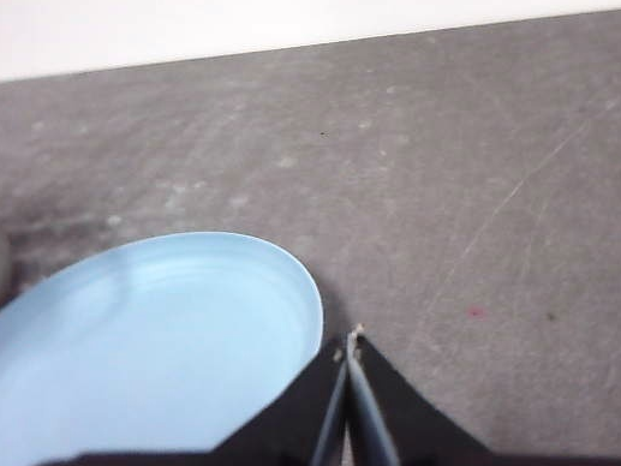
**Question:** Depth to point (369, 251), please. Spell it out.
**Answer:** fourteen inches

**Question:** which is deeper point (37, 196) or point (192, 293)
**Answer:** point (37, 196)

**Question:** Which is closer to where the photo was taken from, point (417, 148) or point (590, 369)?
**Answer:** point (590, 369)

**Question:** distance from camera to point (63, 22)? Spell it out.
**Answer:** thirty-two inches

